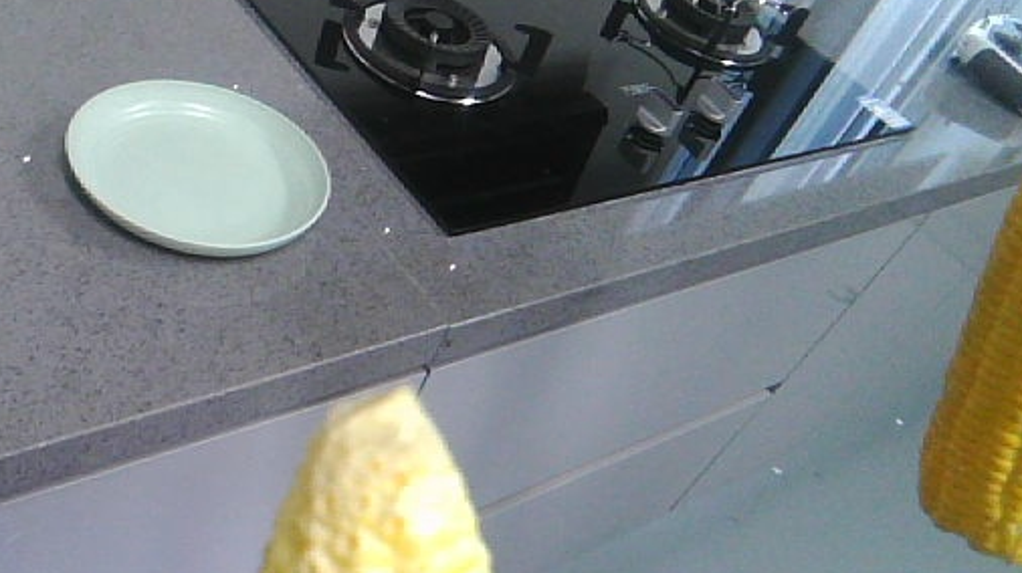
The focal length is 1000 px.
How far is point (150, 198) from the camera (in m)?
0.731
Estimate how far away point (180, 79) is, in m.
0.800
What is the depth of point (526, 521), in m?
1.260
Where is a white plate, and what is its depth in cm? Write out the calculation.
Pixel: (196, 166)
Endpoints: (69, 125), (322, 209)
Span in pixels = √((322 - 69)² + (209 - 125)²) = 267 px
True span ≈ 19.4 cm
Depth = focal length · true span / span in pixels = 1000 · 19.4 / 267 = 72.7 cm
